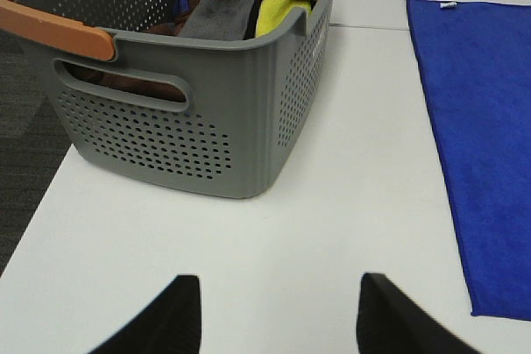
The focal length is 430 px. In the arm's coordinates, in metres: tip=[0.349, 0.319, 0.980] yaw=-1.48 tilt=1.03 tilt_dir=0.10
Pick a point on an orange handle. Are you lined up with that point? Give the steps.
Orange handle: pixel (53, 31)
Going straight down, the gripper lands: below the picture
Error right in the picture ≈ -0.169 m
Error up in the picture ≈ 0.248 m
Picture right, in the arm's axes = (cos(yaw), sin(yaw)) = (cos(-1.48), sin(-1.48)) = (0.091, -0.996)
Picture up, in the arm's axes = (-sin(yaw), cos(yaw)) = (0.996, 0.091)
Move = error right × picture right + error up × picture up = -0.169 × (0.091, -0.996) + 0.248 × (0.996, 0.091) = (0.232, 0.191) m
New position = tip + move = (0.349, 0.319) + (0.232, 0.191) = (0.581, 0.510) m
Distance to move = √(0.232² + 0.191²) = 0.301 m
Lined up (within 0.02 m)? 0.301 ≥ 0.02, so no
